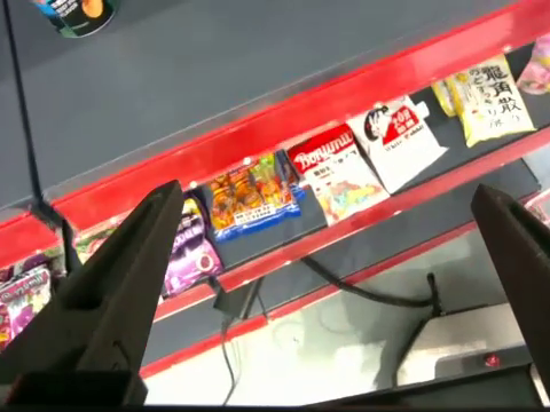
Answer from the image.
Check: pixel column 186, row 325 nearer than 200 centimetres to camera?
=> Yes.
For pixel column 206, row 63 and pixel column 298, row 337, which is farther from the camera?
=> Pixel column 298, row 337.
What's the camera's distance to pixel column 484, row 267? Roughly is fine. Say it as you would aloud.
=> One hundred six centimetres.
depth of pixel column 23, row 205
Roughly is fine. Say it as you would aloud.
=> Thirty-two centimetres.
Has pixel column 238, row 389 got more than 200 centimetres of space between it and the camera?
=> No.
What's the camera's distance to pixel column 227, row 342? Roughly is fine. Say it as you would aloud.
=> One hundred ten centimetres.
